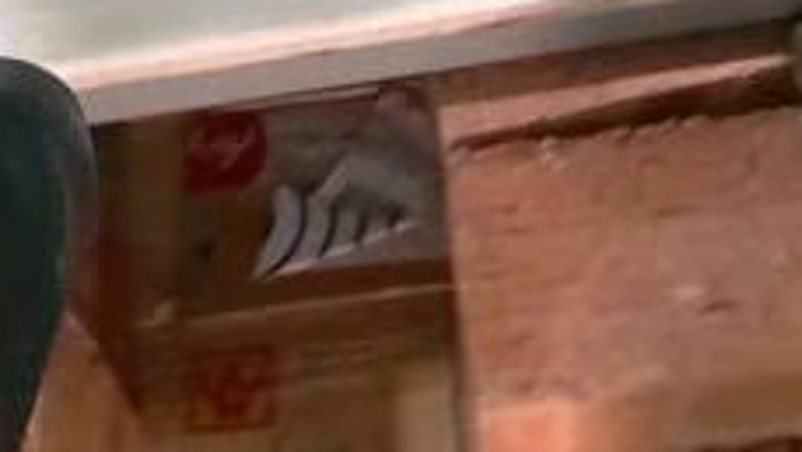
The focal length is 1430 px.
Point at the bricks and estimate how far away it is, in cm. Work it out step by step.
Location: (716, 268)
Endpoints: (702, 118), (749, 444)
Size in pixels = √((749 − 702)² + (444 − 118)²) = 329 px
Physical size ≈ 10.1 cm
Distance from the camera = focal length × physical size ÷ size in pixels = 1430 × 10.1 ÷ 329 = 43.9 cm
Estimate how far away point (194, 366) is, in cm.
63.6
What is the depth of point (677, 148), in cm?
44.8
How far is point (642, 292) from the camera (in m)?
0.423
